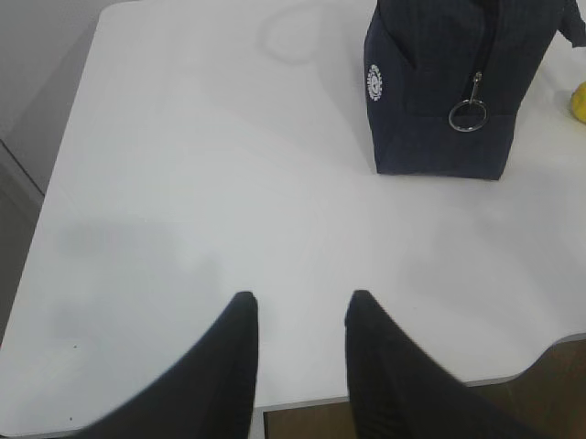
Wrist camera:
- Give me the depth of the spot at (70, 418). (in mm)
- 337 millimeters
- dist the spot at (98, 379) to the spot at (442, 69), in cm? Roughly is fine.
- 36 centimeters
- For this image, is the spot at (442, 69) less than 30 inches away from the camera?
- yes
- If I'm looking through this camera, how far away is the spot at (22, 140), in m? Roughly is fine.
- 0.74 meters
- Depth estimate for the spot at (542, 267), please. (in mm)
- 383 millimeters
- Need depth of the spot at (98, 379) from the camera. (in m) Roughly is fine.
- 0.35 meters
